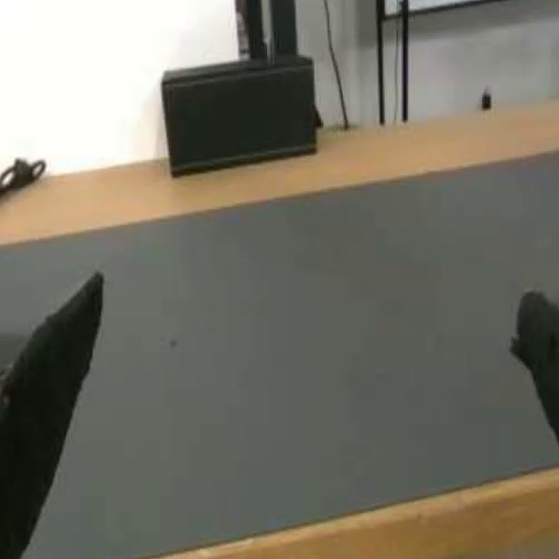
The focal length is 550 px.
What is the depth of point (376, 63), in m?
2.871
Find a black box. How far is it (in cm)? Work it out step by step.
Position in the image: (239, 113)
Opposite edges: (165, 124), (314, 104)
Size in pixels = √((314 − 165)² + (124 − 104)²) = 150 px
Real size ≈ 19.5 cm
Depth = focal length × real size / size in pixels = 550 × 19.5 / 150 = 71.5 cm
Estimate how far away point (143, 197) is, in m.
0.662
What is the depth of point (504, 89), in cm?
302.8
